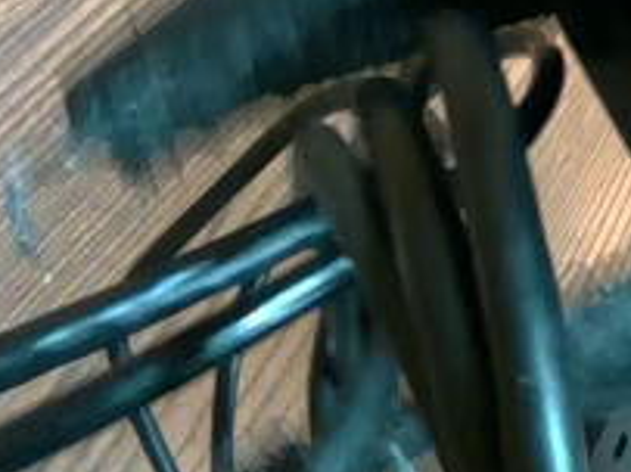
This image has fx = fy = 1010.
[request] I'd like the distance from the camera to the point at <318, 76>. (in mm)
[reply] 119 mm.
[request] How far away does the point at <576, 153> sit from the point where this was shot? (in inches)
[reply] 21.1 in.
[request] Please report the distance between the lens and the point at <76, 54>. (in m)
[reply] 0.387 m.
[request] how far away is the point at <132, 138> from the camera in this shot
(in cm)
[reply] 11.2 cm.
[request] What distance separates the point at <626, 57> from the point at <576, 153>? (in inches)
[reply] 16.1 in.
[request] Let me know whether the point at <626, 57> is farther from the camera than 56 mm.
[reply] Yes.
